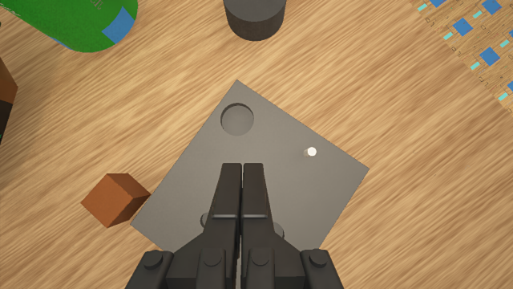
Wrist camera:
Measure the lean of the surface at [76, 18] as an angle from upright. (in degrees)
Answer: About 0°
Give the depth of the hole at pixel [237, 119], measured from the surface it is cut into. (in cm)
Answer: About 0.7cm
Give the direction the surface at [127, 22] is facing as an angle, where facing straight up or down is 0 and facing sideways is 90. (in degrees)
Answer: About 90°
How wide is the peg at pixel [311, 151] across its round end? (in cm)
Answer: About 0.5cm
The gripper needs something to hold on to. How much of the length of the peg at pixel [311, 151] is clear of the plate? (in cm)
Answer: About 1.4cm
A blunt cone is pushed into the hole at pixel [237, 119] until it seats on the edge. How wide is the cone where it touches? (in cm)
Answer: About 2.3cm
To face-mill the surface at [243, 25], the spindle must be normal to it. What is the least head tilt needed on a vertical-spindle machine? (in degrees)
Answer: About 90°
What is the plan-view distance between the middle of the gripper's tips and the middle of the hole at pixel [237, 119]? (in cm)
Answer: About 4.1cm
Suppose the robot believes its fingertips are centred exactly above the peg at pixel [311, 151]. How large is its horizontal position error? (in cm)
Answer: About 4.3cm
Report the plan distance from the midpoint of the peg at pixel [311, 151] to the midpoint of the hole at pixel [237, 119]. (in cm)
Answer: About 5.3cm
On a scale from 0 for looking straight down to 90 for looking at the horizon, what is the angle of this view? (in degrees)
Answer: About 7°
